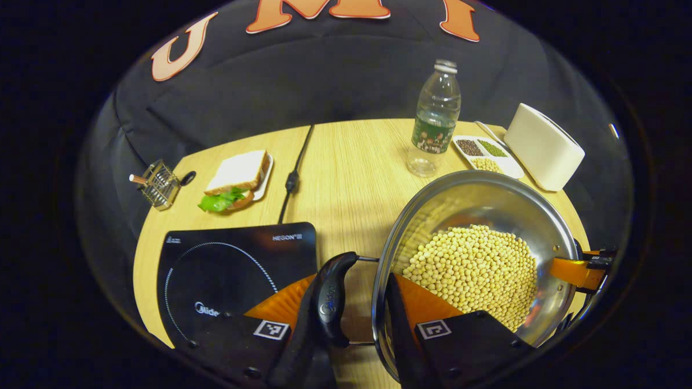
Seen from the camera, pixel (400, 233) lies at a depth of 13.4 cm.
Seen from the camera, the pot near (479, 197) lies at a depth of 17.7 cm.
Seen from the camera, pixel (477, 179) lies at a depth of 16.3 cm.
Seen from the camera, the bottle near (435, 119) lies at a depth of 21.2 cm.
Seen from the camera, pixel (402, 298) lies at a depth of 9.5 cm.
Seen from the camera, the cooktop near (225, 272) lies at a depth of 15.1 cm.
